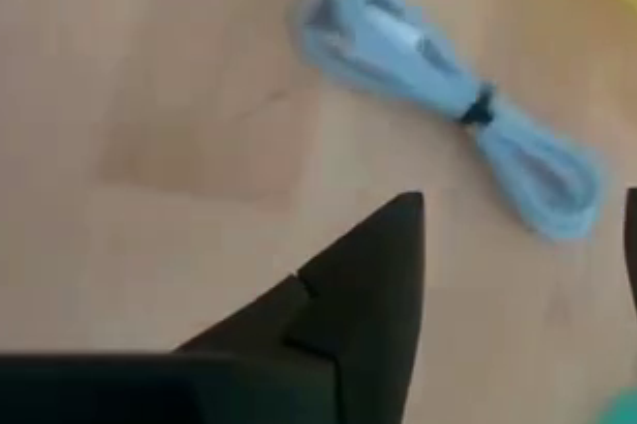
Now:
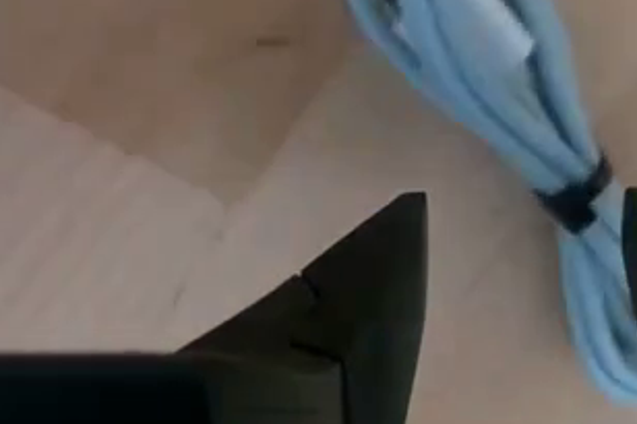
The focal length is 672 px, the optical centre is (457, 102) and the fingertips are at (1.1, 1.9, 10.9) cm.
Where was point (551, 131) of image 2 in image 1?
[447, 79]
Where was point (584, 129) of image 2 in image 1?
[465, 71]
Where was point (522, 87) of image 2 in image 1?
[421, 60]
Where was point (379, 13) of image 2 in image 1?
[331, 50]
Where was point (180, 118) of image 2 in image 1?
[240, 163]
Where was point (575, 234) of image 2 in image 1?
[486, 130]
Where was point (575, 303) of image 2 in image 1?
[501, 170]
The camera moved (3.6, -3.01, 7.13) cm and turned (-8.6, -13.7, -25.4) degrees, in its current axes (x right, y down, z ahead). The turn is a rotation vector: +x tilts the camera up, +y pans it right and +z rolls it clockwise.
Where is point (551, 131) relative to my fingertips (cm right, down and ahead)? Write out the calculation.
Match in image 1: (447, 79)
Lens distortion: small
With the camera's turn undone = (447, 79) rotated by (8.6, 13.7, 25.4) degrees = (641, 12)
Shift in y = 12 − 131 = -119 px
Pixels from centre = 12 − 102 = -90 px
Depth = (focal length × move down − pixels from centre × move ahead) / shift = (672 × (-3.01) − (-90) × 7.13) / (-119) = (-2022.72 − (-641.7)) / (-119) = -1381.02 / (-119) = 11.6 cm
Right of the camera = (x − centre x) × depth / focal length = (551 − 457) × 11.6 / 672 = 1.6 cm
Down from the camera = (y − centre y) × depth / focal length = (131 − 102) × 11.6 / 672 = 0.5 cm
From the fingertips = (right, down, depth) − fingertips = (1.6, 0.5, 11.6) − (1.1, 1.9, 10.9) = (0.5, -1.4, 0.7) cm
Between the fingers? maybe
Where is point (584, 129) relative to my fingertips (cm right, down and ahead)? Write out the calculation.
Match in image 1: (465, 71)
Lens distortion: small
With the camera's turn undone = (465, 71) rotated by (8.6, 13.7, 25.4) degrees = (662, 12)
Shift in y = 12 − 129 = -117 px
Pixels from centre = 12 − 102 = -90 px
Depth = (focal length × move down − pixels from centre × move ahead) / shift = (672 × (-3.01) − (-90) × 7.13) / (-117) = (-2022.72 − (-641.7)) / (-117) = -1381.02 / (-117) = 11.8 cm
Right of the camera = (x − centre x) × depth / focal length = (584 − 457) × 11.8 / 672 = 2.2 cm
Down from the camera = (y − centre y) × depth / focal length = (129 − 102) × 11.8 / 672 = 0.5 cm
From the fingertips = (right, down, depth) − fingertips = (2.2, 0.5, 11.8) − (1.1, 1.9, 10.9) = (1.1, -1.4, 0.9) cm
Between the fingers? maybe
